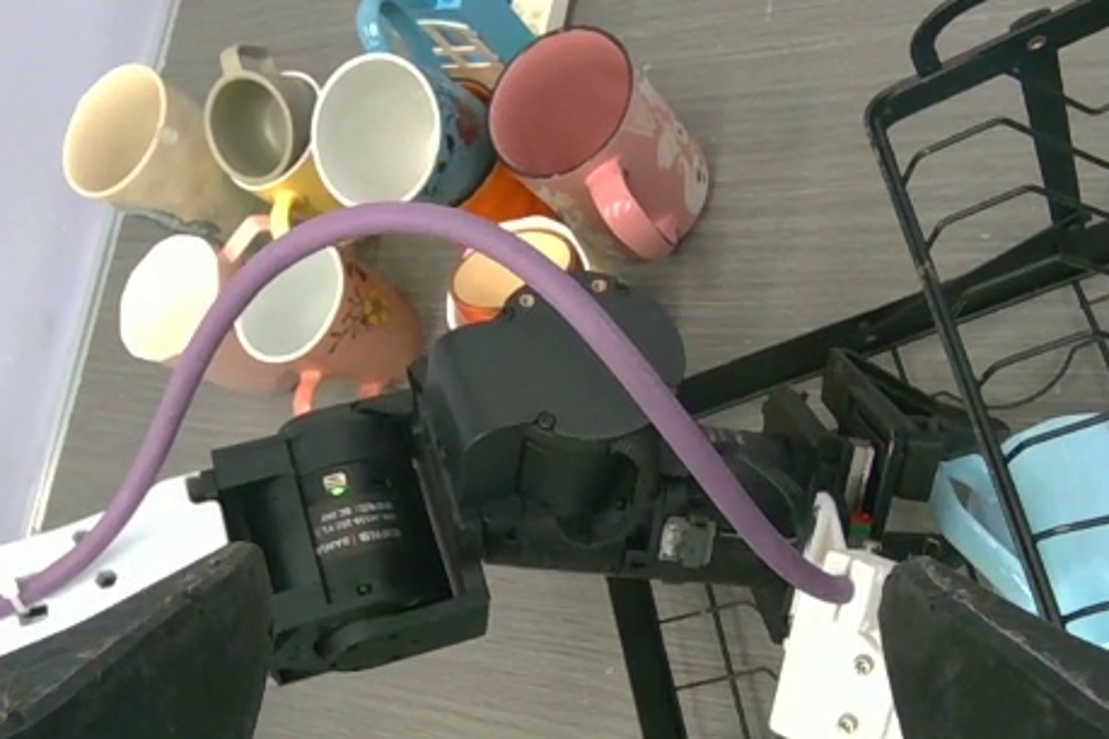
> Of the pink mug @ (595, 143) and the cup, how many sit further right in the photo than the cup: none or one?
one
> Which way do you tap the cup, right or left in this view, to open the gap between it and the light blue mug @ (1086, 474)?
left
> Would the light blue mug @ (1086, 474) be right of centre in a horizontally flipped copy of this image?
no
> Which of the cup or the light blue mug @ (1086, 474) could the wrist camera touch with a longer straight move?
the cup
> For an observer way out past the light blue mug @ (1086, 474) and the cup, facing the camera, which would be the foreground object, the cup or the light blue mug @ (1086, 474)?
the cup
